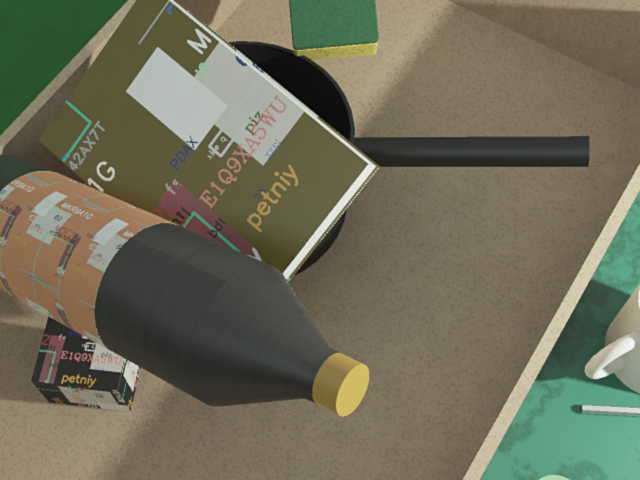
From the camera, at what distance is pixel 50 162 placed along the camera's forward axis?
0.722 meters

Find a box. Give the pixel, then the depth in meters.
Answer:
(82, 371), 0.653 meters

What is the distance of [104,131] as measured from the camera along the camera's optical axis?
63.4cm

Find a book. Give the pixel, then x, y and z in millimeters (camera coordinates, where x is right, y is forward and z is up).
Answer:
(206, 139), at (-74, 615, 66)

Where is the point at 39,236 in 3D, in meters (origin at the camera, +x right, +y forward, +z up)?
(-0.173, 0.579, 0.002)

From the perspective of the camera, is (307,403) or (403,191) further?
(403,191)

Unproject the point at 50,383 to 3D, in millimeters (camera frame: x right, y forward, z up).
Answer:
(-187, 651, -100)

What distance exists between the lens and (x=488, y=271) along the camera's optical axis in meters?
0.745

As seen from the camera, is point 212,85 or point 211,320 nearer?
point 211,320

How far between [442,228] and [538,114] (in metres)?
0.144

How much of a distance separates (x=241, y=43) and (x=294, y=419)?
0.291 m

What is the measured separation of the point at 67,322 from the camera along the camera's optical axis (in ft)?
1.904

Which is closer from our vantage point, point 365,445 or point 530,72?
point 365,445

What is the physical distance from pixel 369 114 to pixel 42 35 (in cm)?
62.0

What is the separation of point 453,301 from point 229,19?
1.112 ft

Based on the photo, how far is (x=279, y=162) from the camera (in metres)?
0.602

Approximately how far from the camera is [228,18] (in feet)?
2.832

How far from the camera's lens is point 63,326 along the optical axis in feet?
2.194

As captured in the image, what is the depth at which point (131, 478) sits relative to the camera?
0.670 metres
